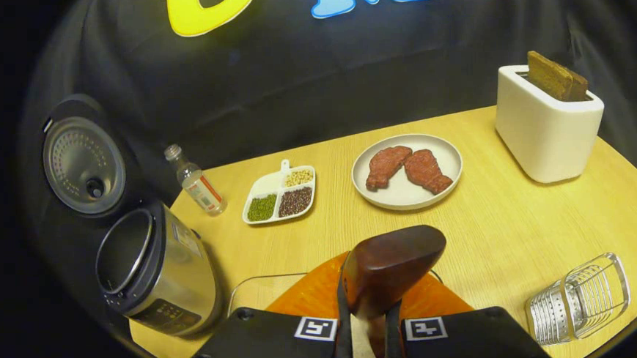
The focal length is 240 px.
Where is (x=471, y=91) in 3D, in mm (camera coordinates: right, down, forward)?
(466, -305, 572)

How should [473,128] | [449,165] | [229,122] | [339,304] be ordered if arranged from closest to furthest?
[339,304]
[449,165]
[473,128]
[229,122]

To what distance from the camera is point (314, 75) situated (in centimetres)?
57.6

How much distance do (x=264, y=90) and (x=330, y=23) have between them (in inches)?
10.67

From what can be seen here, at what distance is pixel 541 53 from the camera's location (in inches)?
16.63

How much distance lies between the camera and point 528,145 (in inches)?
10.48

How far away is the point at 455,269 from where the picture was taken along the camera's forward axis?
0.814 ft

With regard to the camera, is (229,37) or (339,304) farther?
(229,37)

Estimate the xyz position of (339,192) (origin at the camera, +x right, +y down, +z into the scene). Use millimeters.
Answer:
(39, 31, 457)

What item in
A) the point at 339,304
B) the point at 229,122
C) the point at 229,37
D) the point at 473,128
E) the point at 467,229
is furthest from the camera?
the point at 229,122

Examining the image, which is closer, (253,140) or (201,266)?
(201,266)

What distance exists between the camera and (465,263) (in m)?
0.247

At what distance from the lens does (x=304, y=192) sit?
1.556 ft

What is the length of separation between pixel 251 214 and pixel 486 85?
788mm

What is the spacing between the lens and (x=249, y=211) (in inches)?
19.33

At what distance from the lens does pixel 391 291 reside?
0.073 metres

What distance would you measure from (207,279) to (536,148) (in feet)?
1.827

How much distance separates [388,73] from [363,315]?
0.638 meters

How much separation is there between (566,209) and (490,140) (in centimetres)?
25.1

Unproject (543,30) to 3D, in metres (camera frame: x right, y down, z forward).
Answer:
(0.749, -0.584, 0.359)

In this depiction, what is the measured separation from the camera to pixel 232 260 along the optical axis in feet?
1.346

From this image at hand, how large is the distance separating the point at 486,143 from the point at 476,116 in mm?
144

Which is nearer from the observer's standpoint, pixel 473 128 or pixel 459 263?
pixel 459 263
